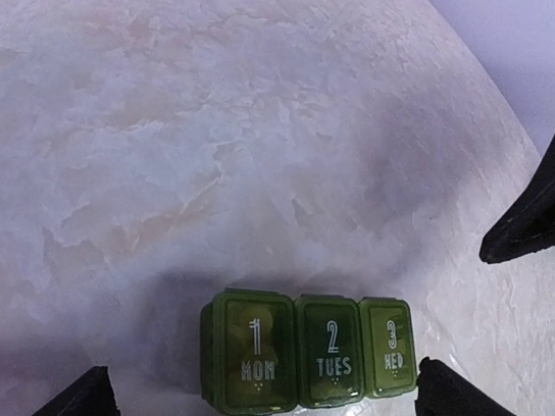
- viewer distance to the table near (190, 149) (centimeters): 16
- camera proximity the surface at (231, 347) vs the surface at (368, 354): surface at (231, 347)
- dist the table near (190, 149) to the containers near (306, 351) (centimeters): 10
